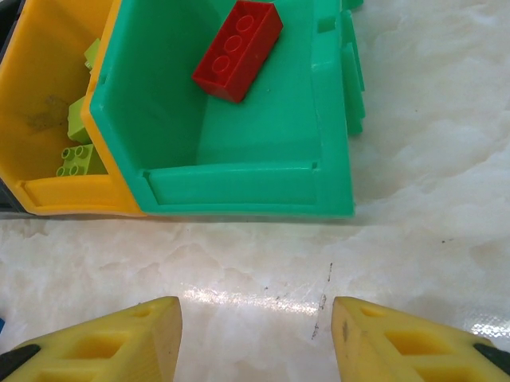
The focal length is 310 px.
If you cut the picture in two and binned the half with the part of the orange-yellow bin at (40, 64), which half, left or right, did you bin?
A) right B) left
B
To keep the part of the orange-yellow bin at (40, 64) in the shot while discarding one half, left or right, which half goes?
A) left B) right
B
